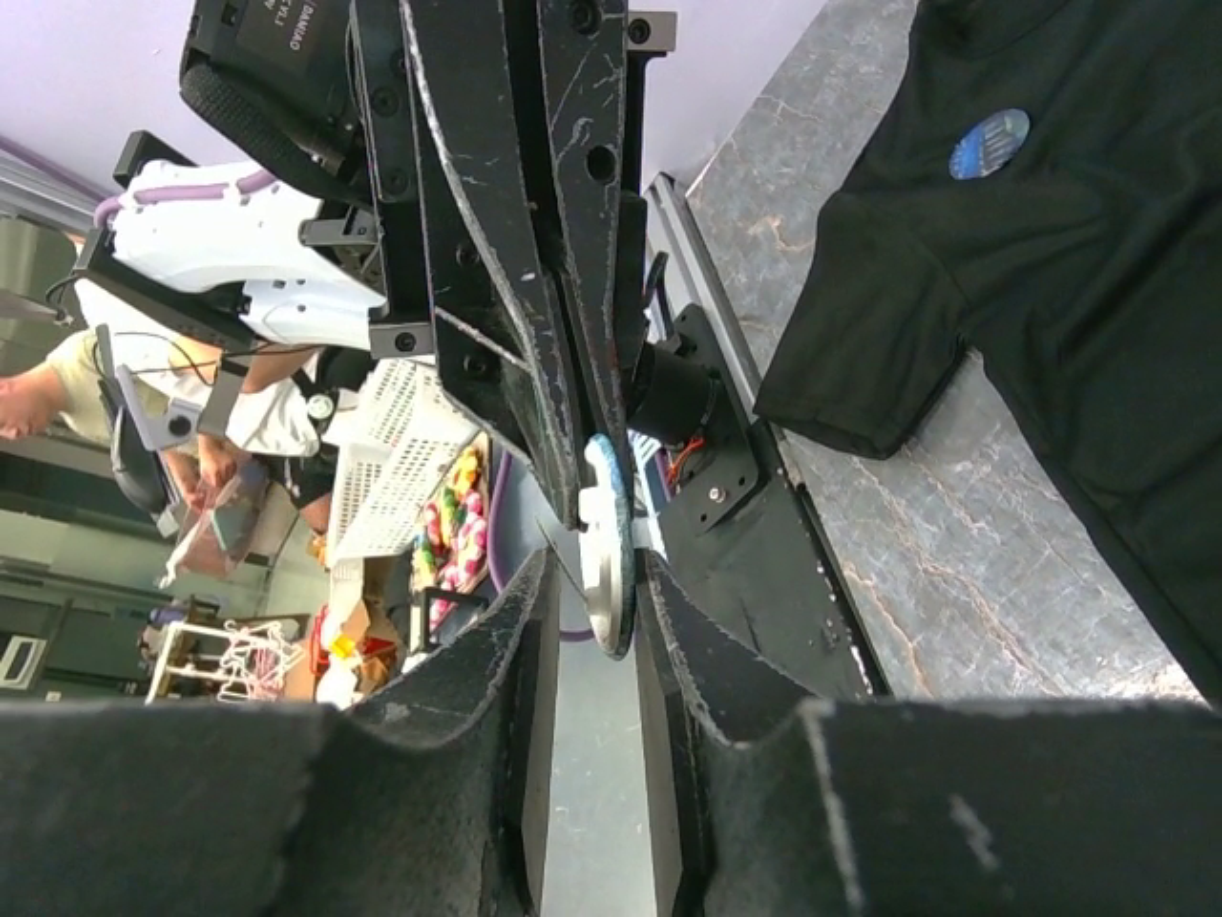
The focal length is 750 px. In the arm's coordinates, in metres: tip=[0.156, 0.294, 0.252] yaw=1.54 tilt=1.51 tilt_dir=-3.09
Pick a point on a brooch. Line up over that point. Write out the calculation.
Brooch: pixel (608, 545)
Spot straight below the gripper: (597, 564)
Gap right in the picture ≈ 0.013 m
Gap up in the picture ≈ -0.004 m
Picture right, in the arm's axes = (cos(yaw), sin(yaw)) = (cos(1.54), sin(1.54)) = (0.031, 1.000)
Picture up, in the arm's axes = (-sin(yaw), cos(yaw)) = (-1.000, 0.031)
Move = gap right * picture right + gap up * picture up = 0.013 * (0.031, 1.000) + (-0.004) * (-1.000, 0.031) = (0.004, 0.013) m
Target = tip + move = (0.156, 0.294) + (0.004, 0.013) = (0.160, 0.307) m
Length of the move = sqrt(0.004^2 + 0.013^2) = 0.014 m
Lined up before the move (within 0.02 m)? 0.014 < 0.02, so yes
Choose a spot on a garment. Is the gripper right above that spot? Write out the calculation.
Garment: pixel (1089, 325)
Spot straight below the gripper: (597, 564)
Gap right in the picture ≈ 0.046 m
Gap up in the picture ≈ 0.160 m
Picture right, in the arm's axes = (cos(yaw), sin(yaw)) = (cos(1.54), sin(1.54)) = (0.031, 1.000)
Picture up, in the arm's axes = (-sin(yaw), cos(yaw)) = (-1.000, 0.031)
Move = gap right * picture right + gap up * picture up = 0.046 * (0.031, 1.000) + 0.160 * (-1.000, 0.031) = (-0.159, 0.051) m
Target = tip + move = (0.156, 0.294) + (-0.159, 0.051) = (-0.003, 0.345) m
Length of the move = sqrt((-0.159)^2 + 0.051^2) = 0.167 m
Lined up (within 0.02 m)? 0.167 >= 0.02, so no
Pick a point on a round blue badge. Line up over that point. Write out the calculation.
Round blue badge: pixel (991, 144)
Spot straight below the gripper: (597, 564)
Gap right in the picture ≈ 0.046 m
Gap up in the picture ≈ 0.293 m
Picture right, in the arm's axes = (cos(yaw), sin(yaw)) = (cos(1.54), sin(1.54)) = (0.031, 1.000)
Picture up, in the arm's axes = (-sin(yaw), cos(yaw)) = (-1.000, 0.031)
Move = gap right * picture right + gap up * picture up = 0.046 * (0.031, 1.000) + 0.293 * (-1.000, 0.031) = (-0.292, 0.055) m
Target = tip + move = (0.156, 0.294) + (-0.292, 0.055) = (-0.136, 0.349) m
Length of the move = sqrt((-0.292)^2 + 0.055^2) = 0.297 m
Lined up before the move (within 0.02 m)? 0.297 >= 0.02, so no
